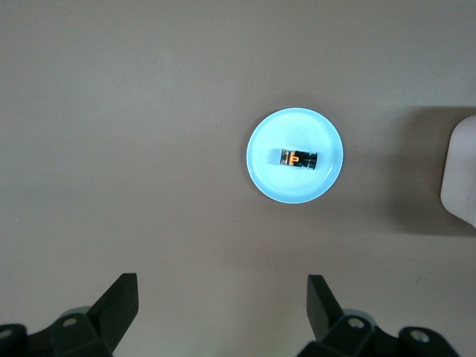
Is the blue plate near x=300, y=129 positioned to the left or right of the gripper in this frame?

right

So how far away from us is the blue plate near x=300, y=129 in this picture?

0.562 metres

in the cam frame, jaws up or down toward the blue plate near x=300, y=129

up

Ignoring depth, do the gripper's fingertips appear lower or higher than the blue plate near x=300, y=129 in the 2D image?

lower

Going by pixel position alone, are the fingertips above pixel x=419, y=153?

no

